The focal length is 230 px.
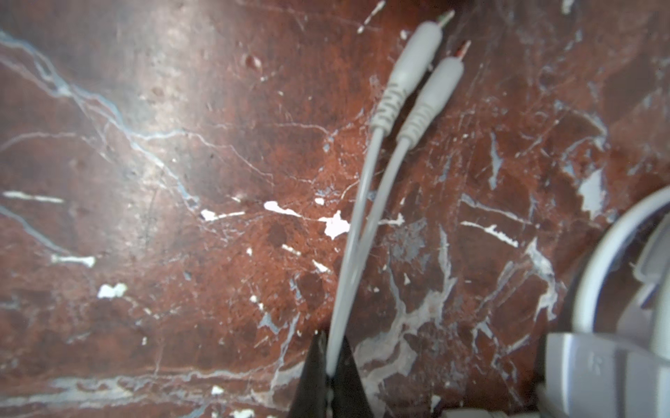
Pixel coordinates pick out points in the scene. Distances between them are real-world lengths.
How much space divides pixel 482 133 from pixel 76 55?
0.473 ft

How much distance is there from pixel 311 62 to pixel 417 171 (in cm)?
5.5

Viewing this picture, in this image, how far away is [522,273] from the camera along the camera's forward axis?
0.365 feet

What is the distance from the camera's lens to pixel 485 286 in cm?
10.9

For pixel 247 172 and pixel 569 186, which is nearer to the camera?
pixel 247 172

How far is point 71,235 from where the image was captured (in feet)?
0.26

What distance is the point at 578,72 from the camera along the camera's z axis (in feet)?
0.34

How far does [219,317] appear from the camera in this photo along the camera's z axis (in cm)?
9.0

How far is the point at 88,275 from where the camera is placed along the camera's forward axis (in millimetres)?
80

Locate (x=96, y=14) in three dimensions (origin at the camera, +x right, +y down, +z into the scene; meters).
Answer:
(-0.069, -0.056, 0.071)

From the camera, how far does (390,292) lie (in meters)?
0.10

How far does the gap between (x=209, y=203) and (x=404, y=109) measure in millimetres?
79

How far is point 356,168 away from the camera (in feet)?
0.30

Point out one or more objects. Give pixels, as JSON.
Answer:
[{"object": "white headphones", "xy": [594, 364]}, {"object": "white cable", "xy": [356, 223]}]

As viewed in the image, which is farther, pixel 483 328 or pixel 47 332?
pixel 483 328

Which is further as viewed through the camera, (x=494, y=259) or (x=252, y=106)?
(x=494, y=259)

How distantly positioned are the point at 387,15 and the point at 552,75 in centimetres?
7.6

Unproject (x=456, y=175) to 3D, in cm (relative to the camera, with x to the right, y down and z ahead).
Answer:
(5.4, -1.4, 9.9)
